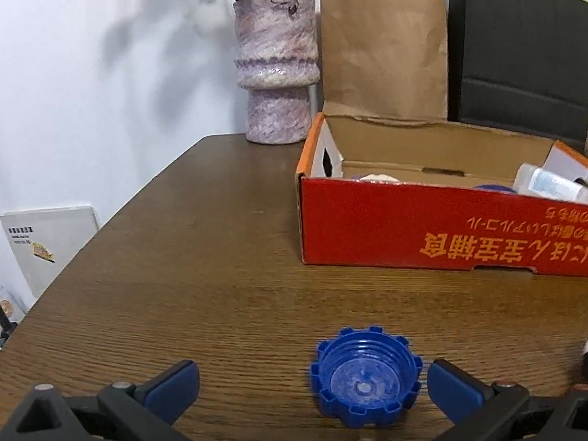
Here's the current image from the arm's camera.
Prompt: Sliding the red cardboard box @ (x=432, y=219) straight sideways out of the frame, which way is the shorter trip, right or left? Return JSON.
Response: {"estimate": "right"}

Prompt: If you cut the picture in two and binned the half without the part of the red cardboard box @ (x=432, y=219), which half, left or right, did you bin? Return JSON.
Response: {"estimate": "left"}

